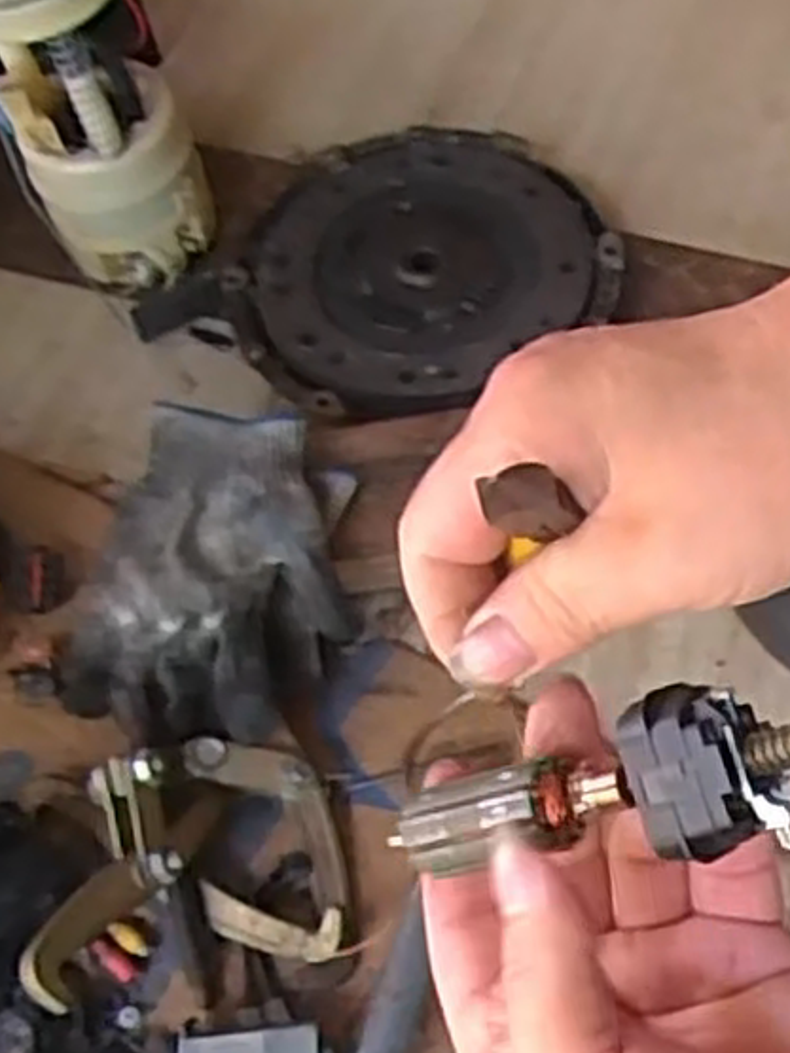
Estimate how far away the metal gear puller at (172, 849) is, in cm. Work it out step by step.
Endpoints: (25, 946), (351, 946)
Physical size ≈ 15.9 cm
Size in pixels = 351 - 25 = 326 px
Focal length ≈ 1360 px
Depth = focal length · physical size / size in pixels = 1360 · 15.9 / 326 = 66.3 cm
